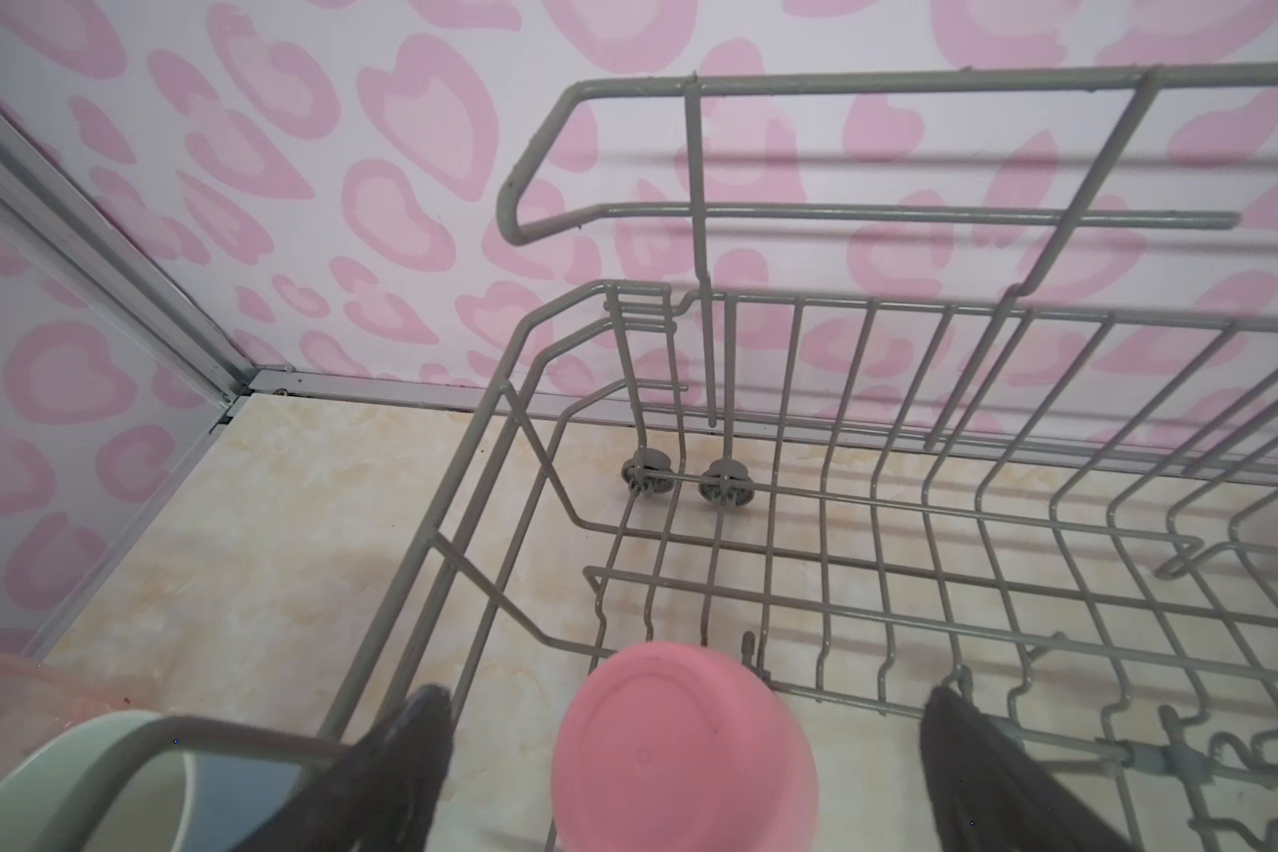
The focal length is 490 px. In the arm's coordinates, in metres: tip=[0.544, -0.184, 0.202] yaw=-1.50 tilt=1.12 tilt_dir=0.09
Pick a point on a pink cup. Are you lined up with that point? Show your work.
Pink cup: at (685, 783)
Where the gripper would land, going straight down: (680, 752)
Offset right in the picture ≈ 0.002 m
Offset up in the picture ≈ -0.006 m
Picture right, in the arm's axes = (cos(yaw), sin(yaw)) = (cos(-1.50), sin(-1.50)) = (0.071, -0.997)
Picture up, in the arm's axes = (-sin(yaw), cos(yaw)) = (0.997, 0.071)
Move = offset right × picture right + offset up × picture up = 0.002 × (0.071, -0.997) + (-0.006) × (0.997, 0.071) = (-0.006, -0.002) m
Target = tip + move = (0.544, -0.184) + (-0.006, -0.002) = (0.538, -0.186) m
Length of the move = √((-0.006)² + (-0.002)²) = 0.006 m
Lined up (within 0.02 m)? 0.006 < 0.02, so yes
